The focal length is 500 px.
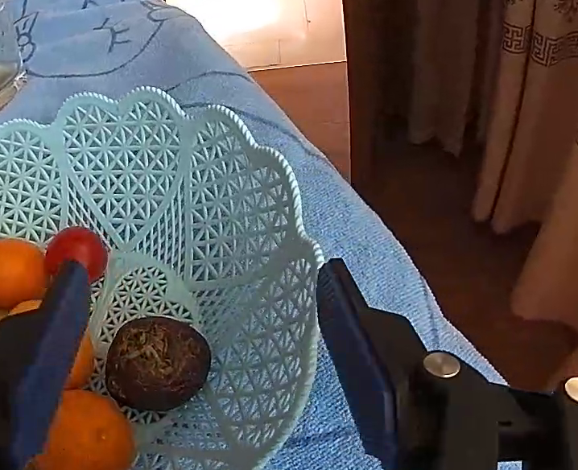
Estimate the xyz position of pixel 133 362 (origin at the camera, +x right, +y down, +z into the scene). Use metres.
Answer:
(-0.055, 0.048, 0.171)

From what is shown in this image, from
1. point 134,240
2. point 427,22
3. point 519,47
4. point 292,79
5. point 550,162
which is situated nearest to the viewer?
point 134,240

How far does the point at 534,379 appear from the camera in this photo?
0.813m

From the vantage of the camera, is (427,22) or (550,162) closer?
(550,162)

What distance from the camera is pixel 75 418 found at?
15.2 cm

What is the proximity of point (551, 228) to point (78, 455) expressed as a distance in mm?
719

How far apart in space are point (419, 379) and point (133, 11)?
15.22 inches

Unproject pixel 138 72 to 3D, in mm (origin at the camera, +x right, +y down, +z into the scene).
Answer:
(-103, -111, 315)

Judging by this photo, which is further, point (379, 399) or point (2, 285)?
point (2, 285)

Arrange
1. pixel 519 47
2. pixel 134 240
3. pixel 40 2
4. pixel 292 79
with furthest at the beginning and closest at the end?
pixel 292 79 > pixel 519 47 > pixel 40 2 > pixel 134 240

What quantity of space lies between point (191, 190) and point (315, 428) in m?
0.114

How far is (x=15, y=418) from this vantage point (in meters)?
0.069

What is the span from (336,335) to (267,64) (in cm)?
171.3

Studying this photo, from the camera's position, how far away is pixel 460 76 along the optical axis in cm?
98.2

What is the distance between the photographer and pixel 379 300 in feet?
0.609

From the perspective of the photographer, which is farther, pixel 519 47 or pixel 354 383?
pixel 519 47

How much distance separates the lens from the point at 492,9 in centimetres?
83.7

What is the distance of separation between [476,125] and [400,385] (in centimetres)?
111.5

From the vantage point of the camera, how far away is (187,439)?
0.169 meters

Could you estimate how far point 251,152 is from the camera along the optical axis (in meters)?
0.184

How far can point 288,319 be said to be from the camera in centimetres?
16.3

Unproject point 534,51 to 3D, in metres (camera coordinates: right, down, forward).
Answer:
(0.405, -0.267, 0.683)

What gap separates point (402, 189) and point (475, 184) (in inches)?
6.91
